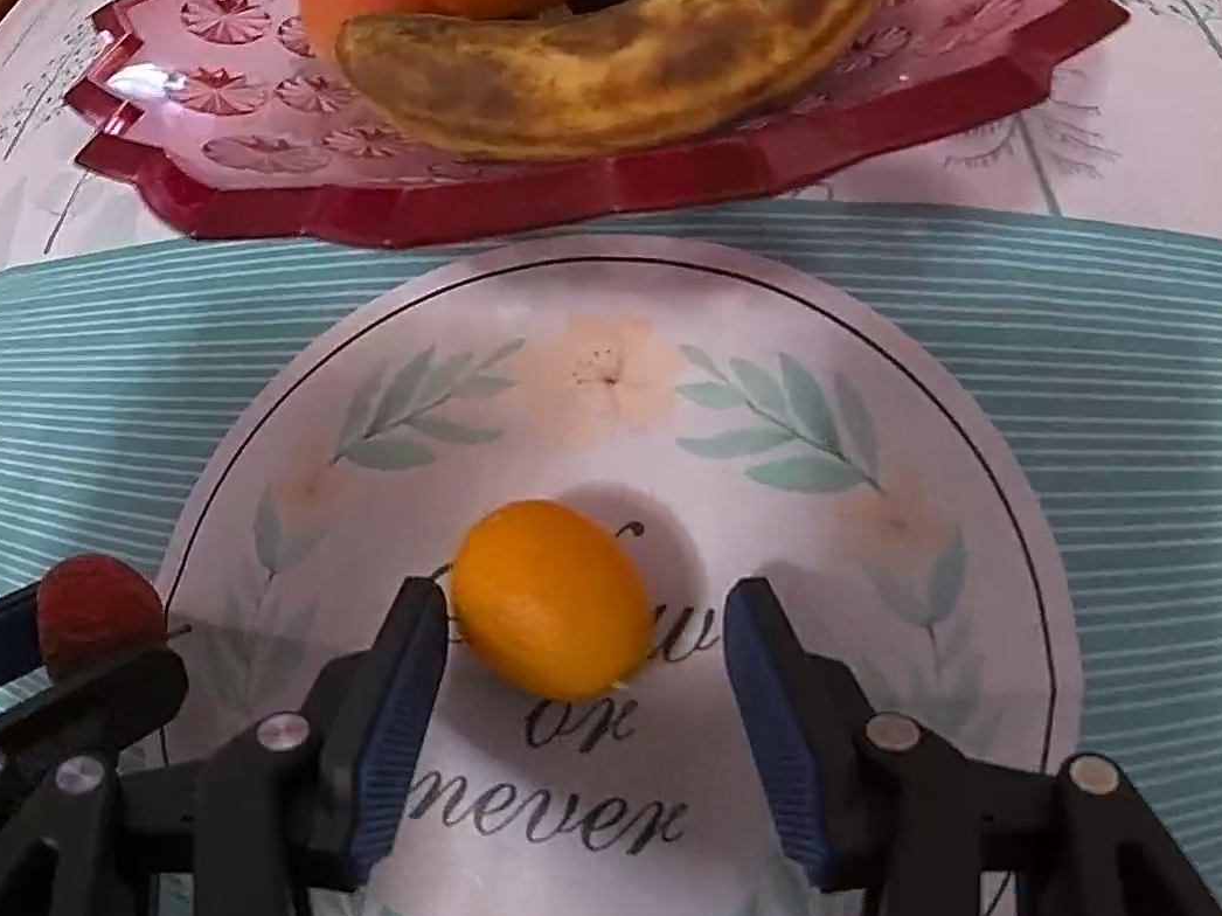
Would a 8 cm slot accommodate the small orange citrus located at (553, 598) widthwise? yes
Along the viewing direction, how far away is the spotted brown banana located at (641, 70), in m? roughly 0.124 m
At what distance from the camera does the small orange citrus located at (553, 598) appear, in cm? roughly 11.0 cm
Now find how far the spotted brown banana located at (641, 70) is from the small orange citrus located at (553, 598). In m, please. roughly 0.096 m
